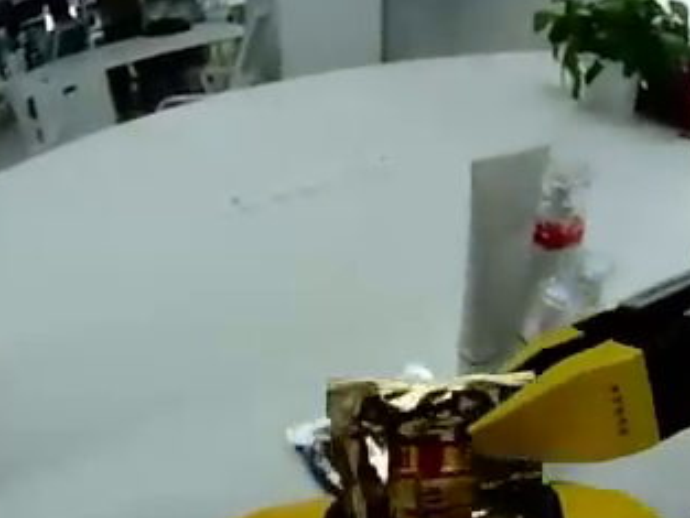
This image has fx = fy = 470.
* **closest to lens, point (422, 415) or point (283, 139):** point (422, 415)
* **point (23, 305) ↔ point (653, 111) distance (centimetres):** 126
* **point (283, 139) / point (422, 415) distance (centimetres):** 72
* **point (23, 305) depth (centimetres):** 47
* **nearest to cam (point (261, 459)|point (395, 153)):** point (261, 459)
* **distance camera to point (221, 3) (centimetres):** 413
